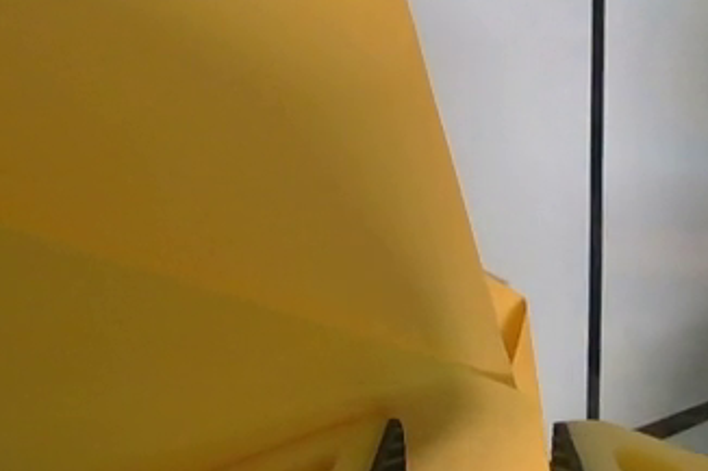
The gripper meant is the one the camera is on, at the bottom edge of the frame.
Sideways adjustment for the folded paper near (103,187)? Round it.
Left by 0.03 m
